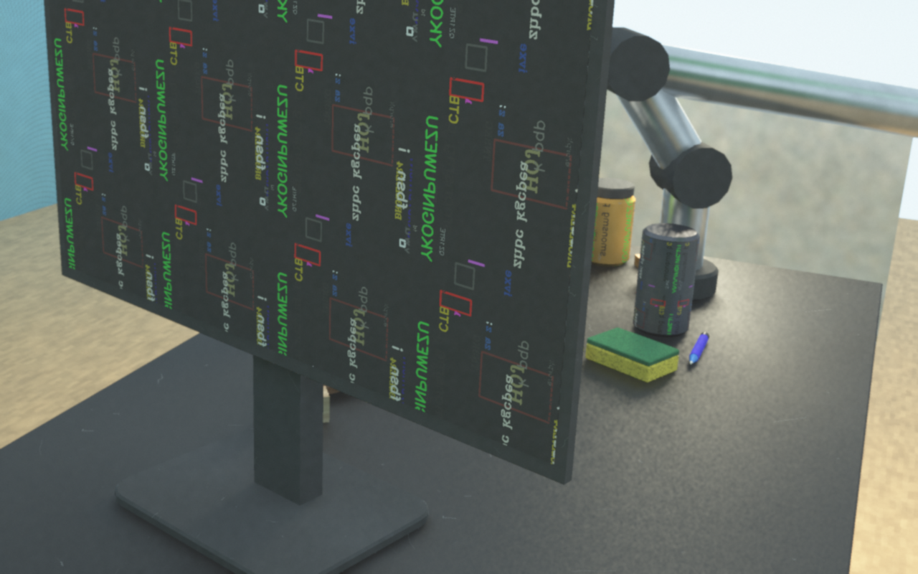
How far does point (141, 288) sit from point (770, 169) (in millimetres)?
1158

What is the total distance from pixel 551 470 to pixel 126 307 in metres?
3.427

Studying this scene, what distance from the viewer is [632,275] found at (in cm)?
157.0

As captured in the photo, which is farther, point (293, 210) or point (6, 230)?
point (6, 230)

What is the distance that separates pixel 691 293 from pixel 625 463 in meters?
0.357

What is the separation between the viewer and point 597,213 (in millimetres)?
1577

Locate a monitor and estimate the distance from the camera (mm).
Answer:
(338, 234), 818 mm

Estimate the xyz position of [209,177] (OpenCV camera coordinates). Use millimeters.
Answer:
(-192, -84, 896)

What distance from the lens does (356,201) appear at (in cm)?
79.9

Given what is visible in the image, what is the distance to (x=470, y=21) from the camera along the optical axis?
70.2cm

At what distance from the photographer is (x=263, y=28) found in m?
0.820

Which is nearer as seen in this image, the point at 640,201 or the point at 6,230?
the point at 640,201

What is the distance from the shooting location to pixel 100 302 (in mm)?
3987

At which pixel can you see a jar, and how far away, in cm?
(613, 222), 157.6 cm

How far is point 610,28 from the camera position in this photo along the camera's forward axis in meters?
0.649

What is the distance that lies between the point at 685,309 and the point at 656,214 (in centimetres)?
59.9

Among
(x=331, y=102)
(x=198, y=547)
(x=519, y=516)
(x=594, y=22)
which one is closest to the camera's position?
(x=594, y=22)

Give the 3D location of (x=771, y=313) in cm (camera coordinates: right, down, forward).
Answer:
(39.1, 3.3, 145.5)

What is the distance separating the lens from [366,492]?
958 millimetres
